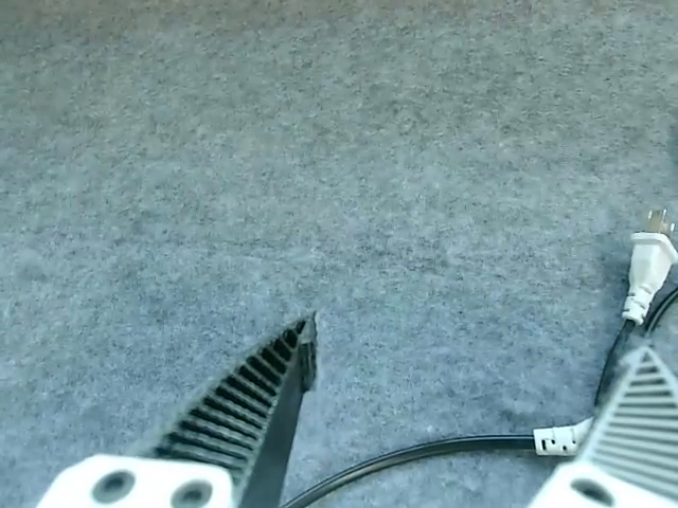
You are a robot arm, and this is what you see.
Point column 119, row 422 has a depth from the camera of 22.4 centimeters.
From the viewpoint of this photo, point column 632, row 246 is 22.5 centimeters away.
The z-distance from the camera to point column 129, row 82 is 34.2 centimeters.
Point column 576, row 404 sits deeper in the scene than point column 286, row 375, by 8.9 centimeters.
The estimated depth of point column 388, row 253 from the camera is 24.3 centimeters.
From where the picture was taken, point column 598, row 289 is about 21.8 centimeters away.
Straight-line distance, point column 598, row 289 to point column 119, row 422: 22.9 centimeters.
